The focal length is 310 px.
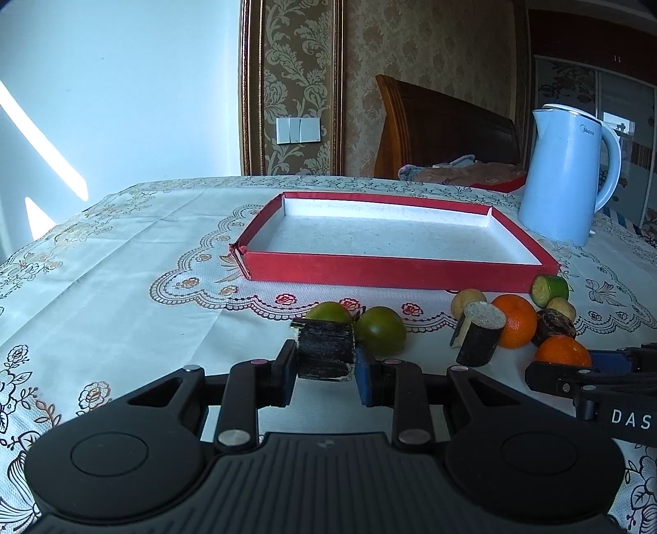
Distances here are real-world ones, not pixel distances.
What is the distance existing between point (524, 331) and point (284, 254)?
19.9 centimetres

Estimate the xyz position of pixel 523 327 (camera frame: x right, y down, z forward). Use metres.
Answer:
(0.145, 0.040, 0.189)

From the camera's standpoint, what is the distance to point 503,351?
0.199 metres

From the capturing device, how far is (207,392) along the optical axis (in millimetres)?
91

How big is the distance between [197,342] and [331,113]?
1054 millimetres

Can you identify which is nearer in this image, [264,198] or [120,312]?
[120,312]

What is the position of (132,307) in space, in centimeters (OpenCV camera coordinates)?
(-17.3, 3.0, 23.6)

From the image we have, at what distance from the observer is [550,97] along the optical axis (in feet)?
7.854

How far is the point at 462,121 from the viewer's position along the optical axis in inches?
60.22

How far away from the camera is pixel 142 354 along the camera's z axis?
0.187 meters

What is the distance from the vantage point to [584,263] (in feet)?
1.086

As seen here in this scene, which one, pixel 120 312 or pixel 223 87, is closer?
pixel 120 312

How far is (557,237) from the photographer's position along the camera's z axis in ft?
1.335

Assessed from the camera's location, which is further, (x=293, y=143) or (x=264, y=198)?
(x=293, y=143)

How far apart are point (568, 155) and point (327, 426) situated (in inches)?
20.63

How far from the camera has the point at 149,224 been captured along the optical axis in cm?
41.4

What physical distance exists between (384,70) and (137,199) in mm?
1177

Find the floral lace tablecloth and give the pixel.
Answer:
[102, 263]
